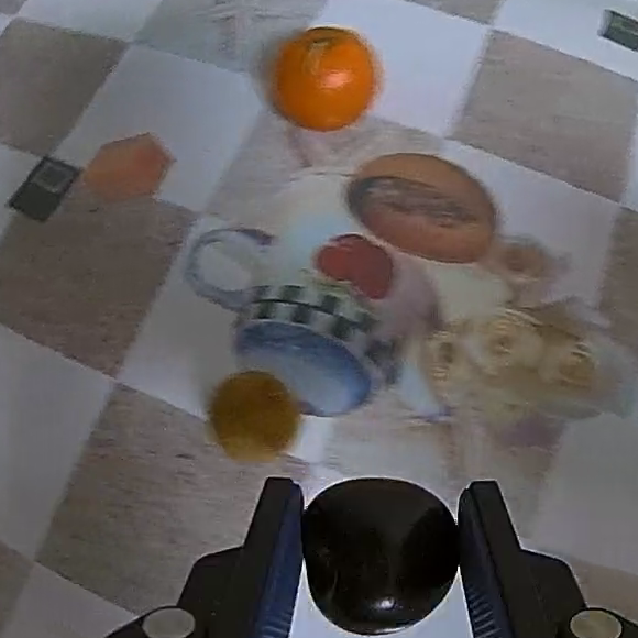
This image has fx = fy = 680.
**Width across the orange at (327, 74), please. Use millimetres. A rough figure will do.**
35

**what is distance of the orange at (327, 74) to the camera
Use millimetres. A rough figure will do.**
209

